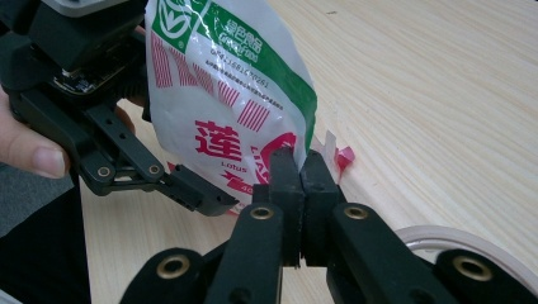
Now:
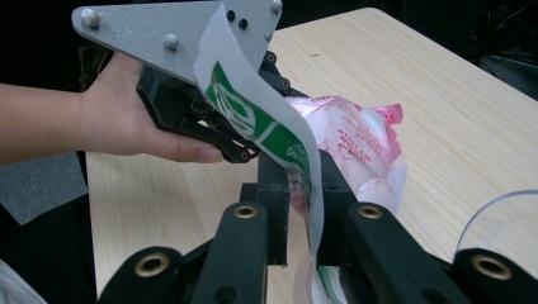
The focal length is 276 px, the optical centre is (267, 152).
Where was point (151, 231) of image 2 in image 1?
[153, 236]
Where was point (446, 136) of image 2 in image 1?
[511, 90]
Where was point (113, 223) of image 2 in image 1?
[109, 230]
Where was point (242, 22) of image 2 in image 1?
out of view
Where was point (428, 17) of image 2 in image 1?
out of view
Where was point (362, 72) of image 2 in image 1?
[391, 26]
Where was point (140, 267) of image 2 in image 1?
on the gripper
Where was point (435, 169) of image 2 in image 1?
[503, 133]
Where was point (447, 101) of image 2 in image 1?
[506, 48]
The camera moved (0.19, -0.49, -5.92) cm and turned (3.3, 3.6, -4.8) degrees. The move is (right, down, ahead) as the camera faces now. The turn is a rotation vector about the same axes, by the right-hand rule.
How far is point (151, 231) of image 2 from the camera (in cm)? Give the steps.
In image 1: (153, 236)
Lens distortion: small
Without the rotation = (153, 236) rotated by (-3.3, -3.6, 4.8) degrees = (122, 245)
Disparity in x = 122 − 151 = -29 px
Pixels from centre = 122 − 267 = -145 px
Depth = (focal length × move right − pixels from centre × move ahead) / disparity = (276 × 0.19 − (-145) × (-5.92)) / (-29) = (52.44 − 858.4) / (-29) = -805.96 / (-29) = 27.8 cm
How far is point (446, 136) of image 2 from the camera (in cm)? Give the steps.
In image 1: (511, 90)
Lens distortion: small
Without the rotation = (511, 90) rotated by (-3.3, -3.6, 4.8) degrees = (483, 128)
Disparity in x = 483 − 446 = 37 px
Pixels from centre = 483 − 267 = 216 px
Depth = (focal length × move right − pixels from centre × move ahead) / disparity = (276 × 0.19 − 216 × (-5.92)) / 37 = (52.44 − (-1278.72)) / 37 = 1331.16 / 37 = 36.0 cm
